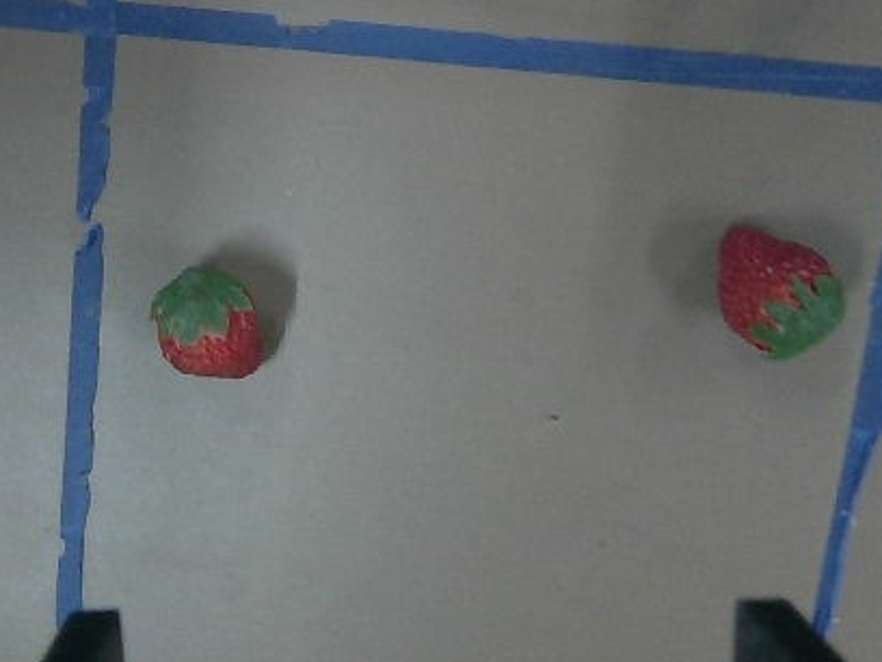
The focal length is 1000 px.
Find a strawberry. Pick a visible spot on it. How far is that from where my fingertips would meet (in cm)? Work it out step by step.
Where the fingertips would meet: pixel (422, 626), depth ≈ 16.0 cm
Strawberry: pixel (779, 288), depth ≈ 27.2 cm
Ahead = object depth - fingertip depth = 27.2 - 16.0 = 11.2 cm
Right of the fingertips ≈ 10.5 cm
Down from the fingertips ≈ -5.1 cm
Straight-line distance = √(ahead² + right² + down²) = √(11.2² + 10.5² + (-5.1)²) = 16.2 cm
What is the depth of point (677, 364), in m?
0.31
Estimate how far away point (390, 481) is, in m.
0.32
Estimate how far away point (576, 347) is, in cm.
30.9
